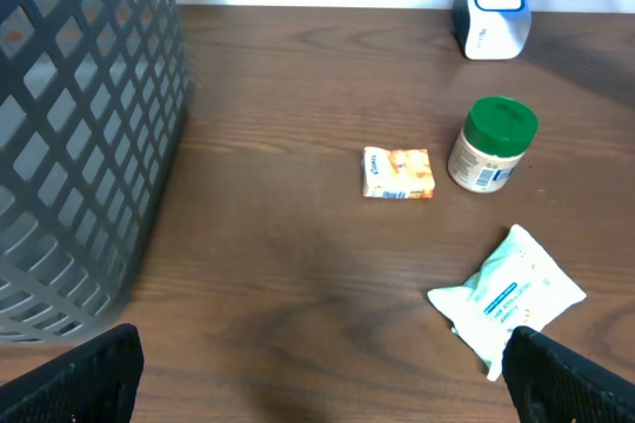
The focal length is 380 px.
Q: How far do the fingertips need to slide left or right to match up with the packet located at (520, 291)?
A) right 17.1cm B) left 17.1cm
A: A)
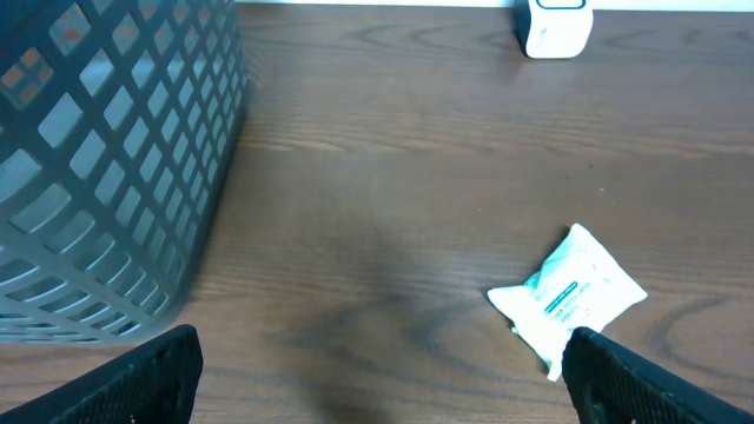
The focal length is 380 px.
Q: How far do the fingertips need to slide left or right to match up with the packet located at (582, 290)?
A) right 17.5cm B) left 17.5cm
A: A)
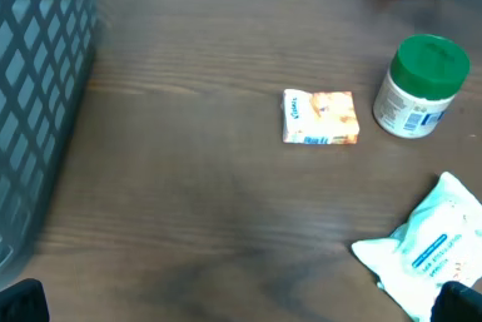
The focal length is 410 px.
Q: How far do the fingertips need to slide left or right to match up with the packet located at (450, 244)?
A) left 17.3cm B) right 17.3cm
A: B)
